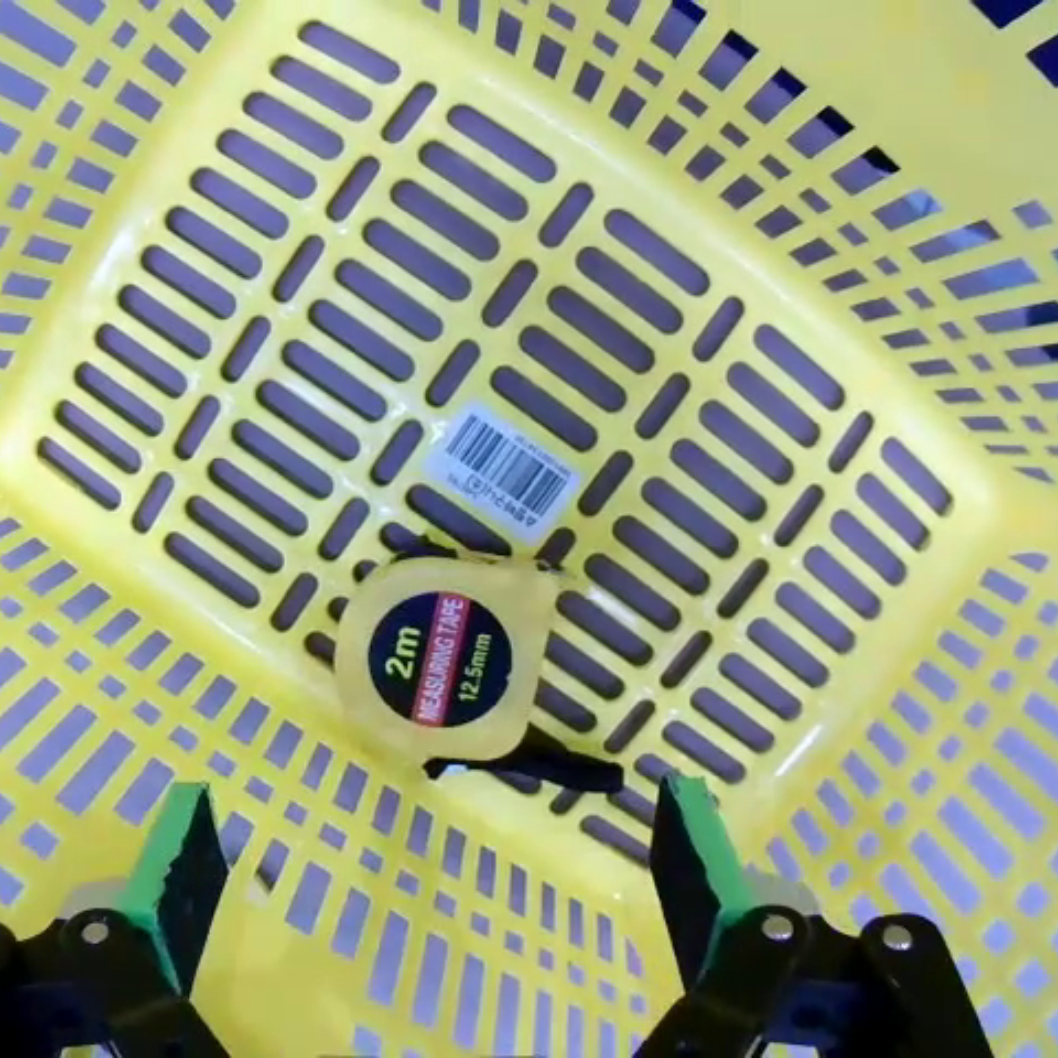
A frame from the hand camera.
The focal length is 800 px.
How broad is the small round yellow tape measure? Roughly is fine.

around 5 centimeters

